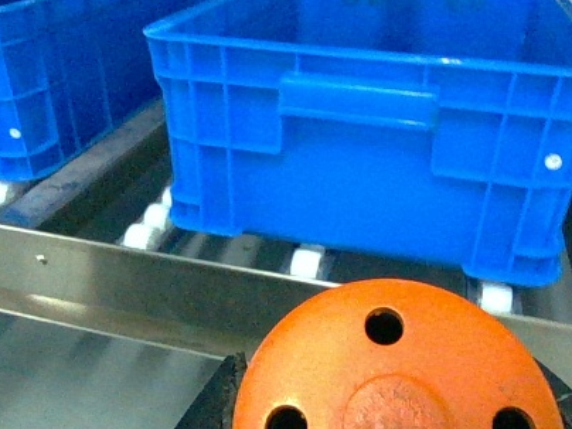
need distance the orange cap near (398,422) to the spot at pixel (476,382)
Give it in cm. Leave out the unit. 1.2
How far apart are the spot at pixel (435,125) and the spot at pixel (77,121) in real space, point to point in cm? Leave out the unit. 39.3
Tell me the distance from the viewpoint to the orange cap near (398,422). Give it in cm. Leave out the unit. 6.7
Could you work out the distance between the spot at pixel (108,143) and the spot at pixel (439,302) in cm? Leave out the unit. 55.6
please estimate depth for the spot at pixel (108,143)
Give it in cm. Leave out the unit. 58.8
Order the spot at pixel (222,283) and the spot at pixel (476,382) by distance to the camera: which is closest? spot at pixel (476,382)
Which is nearest the camera out of the spot at pixel (435,125) and the spot at pixel (439,302)? spot at pixel (439,302)
What is the distance between the camera and the spot at pixel (128,251) in cm? Leave out the unit. 42.9
